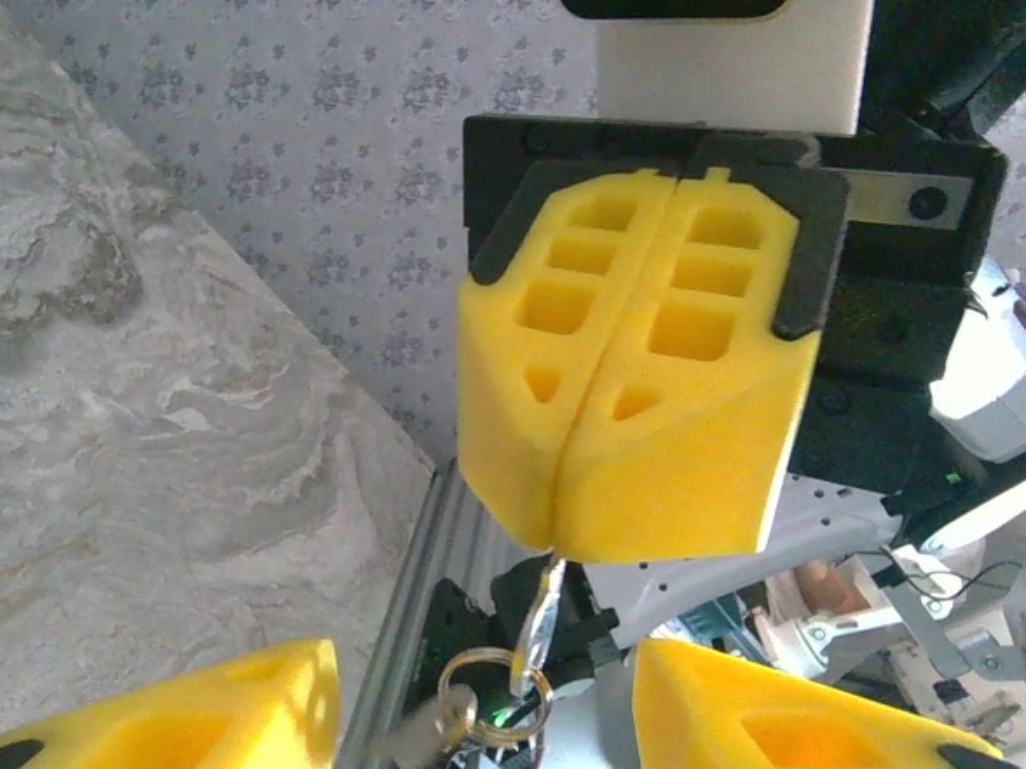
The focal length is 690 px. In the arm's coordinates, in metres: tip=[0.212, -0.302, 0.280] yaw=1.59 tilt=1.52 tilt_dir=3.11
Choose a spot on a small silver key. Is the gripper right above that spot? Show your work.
Small silver key: at (435, 731)
Where the gripper would land: (485, 677)
Offset right in the image ≈ 0.220 m (as if seen from straight overhead; perspective puts the point's pixel left of the landing spot)
Offset up in the image ≈ 0.229 m (as if seen from straight overhead; perspective puts the point's pixel below the landing spot)
Image right, in the arm's axes = (cos(yaw), sin(yaw)) = (cos(1.59), sin(1.59)) = (-0.019, 1.000)
Image up, in the arm's axes = (-sin(yaw), cos(yaw)) = (-1.000, -0.019)
Move = offset right · image right + offset up · image up = 0.220 · (-0.019, 1.000) + 0.229 · (-1.000, -0.019) = (-0.233, 0.216) m
Target = tip + move = (0.212, -0.302) + (-0.233, 0.216) = (-0.021, -0.086) m
Distance to move = √((-0.233)² + 0.216²) = 0.318 m
Lined up (within 0.02 m)? 0.318 ≥ 0.02, so no
